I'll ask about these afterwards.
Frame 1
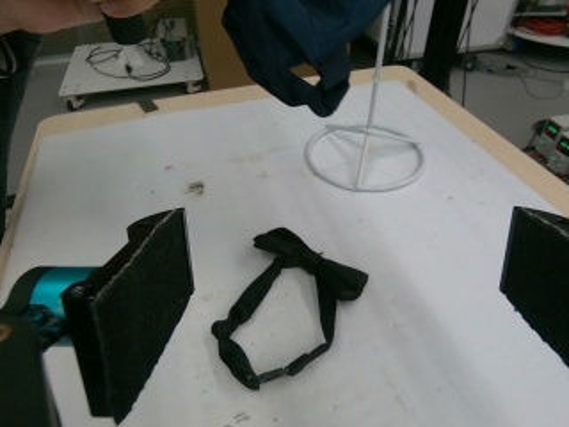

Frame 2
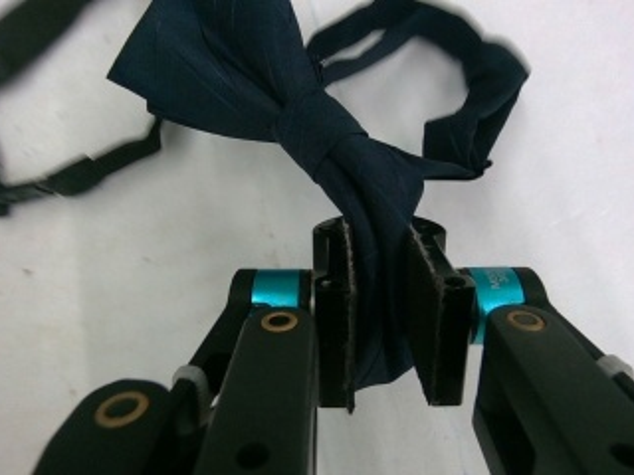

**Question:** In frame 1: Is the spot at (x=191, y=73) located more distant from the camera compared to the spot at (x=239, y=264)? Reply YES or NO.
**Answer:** YES

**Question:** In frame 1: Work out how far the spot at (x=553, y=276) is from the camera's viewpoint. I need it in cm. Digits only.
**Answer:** 7.5

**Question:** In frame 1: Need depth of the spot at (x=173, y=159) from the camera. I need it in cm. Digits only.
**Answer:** 45.6

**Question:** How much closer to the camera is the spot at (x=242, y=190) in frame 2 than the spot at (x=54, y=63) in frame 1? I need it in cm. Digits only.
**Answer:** 240.5

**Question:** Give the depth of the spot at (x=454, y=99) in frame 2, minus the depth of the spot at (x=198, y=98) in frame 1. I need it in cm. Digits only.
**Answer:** -43.8

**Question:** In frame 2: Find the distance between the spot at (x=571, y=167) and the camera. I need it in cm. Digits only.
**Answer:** 15.5

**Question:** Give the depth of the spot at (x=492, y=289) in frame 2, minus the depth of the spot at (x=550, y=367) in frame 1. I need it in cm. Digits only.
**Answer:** -18.0

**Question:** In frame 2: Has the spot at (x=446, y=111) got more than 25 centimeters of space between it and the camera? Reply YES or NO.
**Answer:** NO

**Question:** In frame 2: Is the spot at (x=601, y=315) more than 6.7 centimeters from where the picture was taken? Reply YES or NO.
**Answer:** YES

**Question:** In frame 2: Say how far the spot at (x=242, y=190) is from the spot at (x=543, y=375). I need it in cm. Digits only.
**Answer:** 11.8

